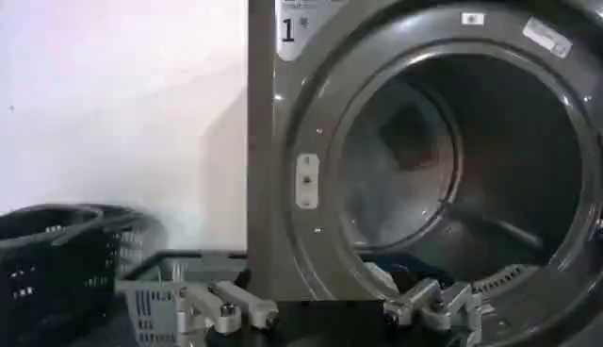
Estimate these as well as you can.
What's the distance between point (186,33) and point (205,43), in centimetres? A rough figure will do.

3 centimetres.

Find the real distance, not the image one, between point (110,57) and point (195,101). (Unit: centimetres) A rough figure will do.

14 centimetres.

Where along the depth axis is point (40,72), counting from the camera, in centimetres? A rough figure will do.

46 centimetres.

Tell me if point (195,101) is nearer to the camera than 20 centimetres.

No.

